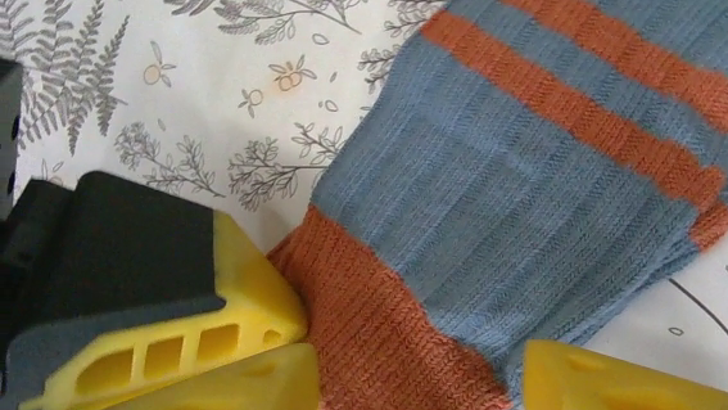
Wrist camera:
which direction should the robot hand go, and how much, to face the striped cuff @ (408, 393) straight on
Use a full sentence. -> For a straight-on approach to the striped cuff @ (408, 393), shift the end effector 0.2 centimetres left and 3.5 centimetres down.
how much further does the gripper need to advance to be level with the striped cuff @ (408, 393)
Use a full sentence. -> Counting only the direction the gripper points, the striped cuff @ (408, 393) is ahead of the jaw tips by 2.4 centimetres.
